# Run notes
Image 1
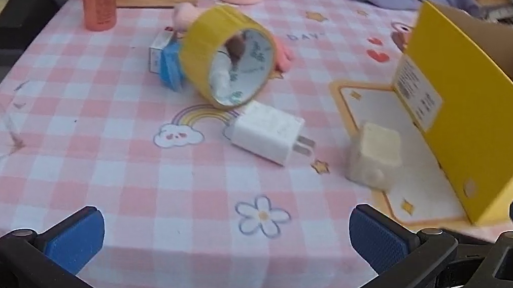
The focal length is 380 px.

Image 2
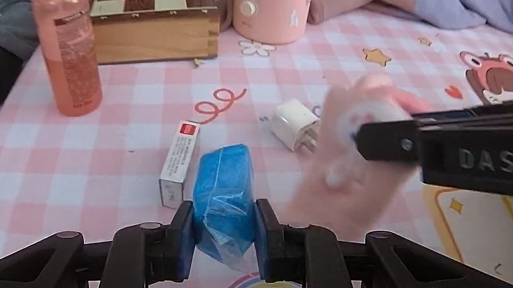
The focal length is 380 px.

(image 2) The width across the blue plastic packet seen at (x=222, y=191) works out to 2.1cm.
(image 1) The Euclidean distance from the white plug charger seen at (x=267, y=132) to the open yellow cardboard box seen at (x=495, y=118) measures 19.5cm.
